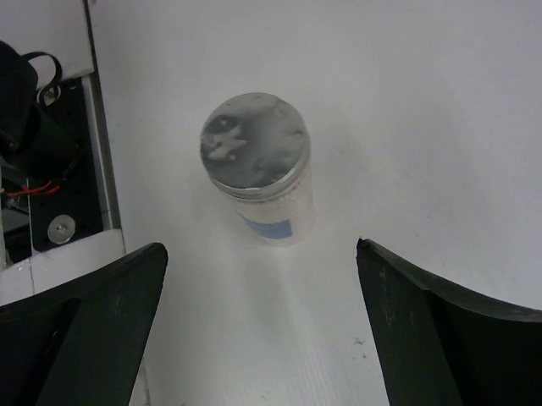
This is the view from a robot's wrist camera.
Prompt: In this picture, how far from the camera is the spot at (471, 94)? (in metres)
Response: 0.322

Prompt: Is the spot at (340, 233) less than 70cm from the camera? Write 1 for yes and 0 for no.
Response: 1

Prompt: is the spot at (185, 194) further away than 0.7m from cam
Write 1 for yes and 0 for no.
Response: 0

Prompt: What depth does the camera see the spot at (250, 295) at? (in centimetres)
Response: 29.5

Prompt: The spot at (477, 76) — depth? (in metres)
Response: 0.327

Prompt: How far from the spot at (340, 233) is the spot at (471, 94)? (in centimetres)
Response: 18.9

